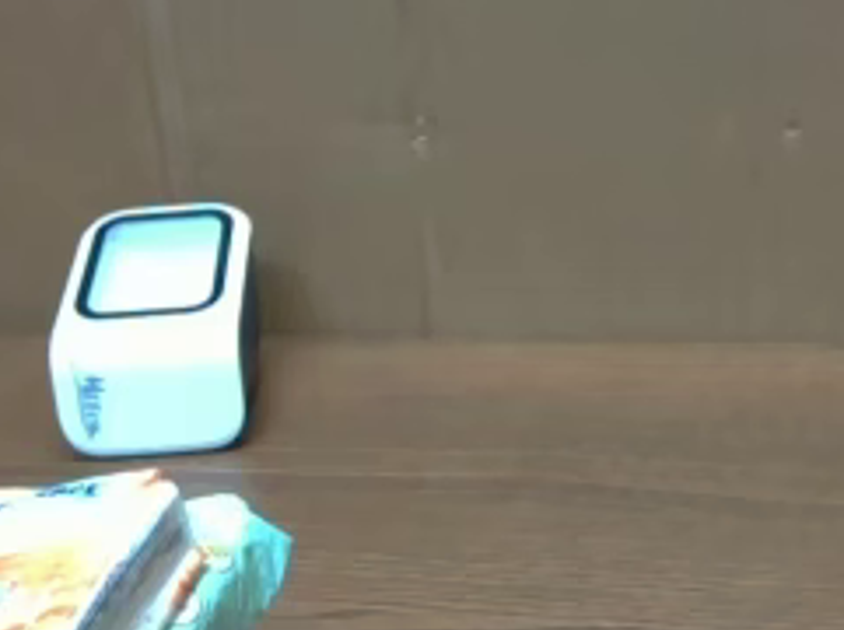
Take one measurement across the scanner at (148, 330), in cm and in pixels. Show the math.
True size ≈ 9.3 cm
Edges: (54, 330), (253, 330)
Size in pixels = 253 − 54 = 199 px
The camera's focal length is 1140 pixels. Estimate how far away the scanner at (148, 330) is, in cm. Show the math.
Depth = focal length × true size / size in pixels = 1140 × 9.3 / 199 = 53.3 cm
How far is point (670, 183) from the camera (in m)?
0.59
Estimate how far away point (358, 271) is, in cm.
65.3
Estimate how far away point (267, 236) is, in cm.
65.7
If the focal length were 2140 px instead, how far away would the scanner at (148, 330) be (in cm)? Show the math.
Depth = focal length × true size / size in pixels = 2140 × 9.3 / 199 = 100.0 cm
